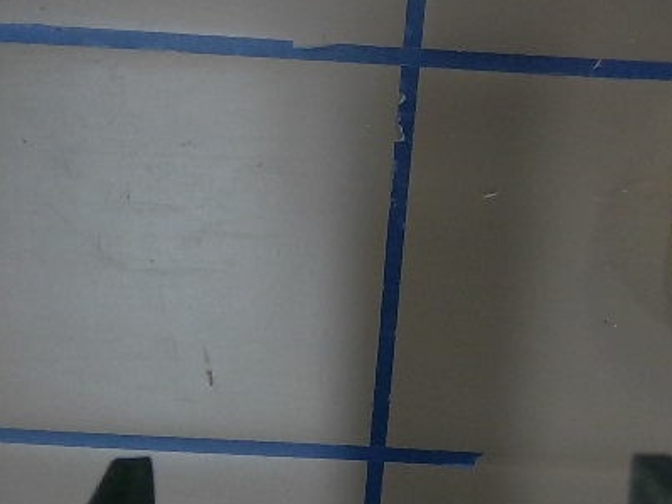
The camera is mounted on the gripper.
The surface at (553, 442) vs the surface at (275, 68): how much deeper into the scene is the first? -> 71 millimetres
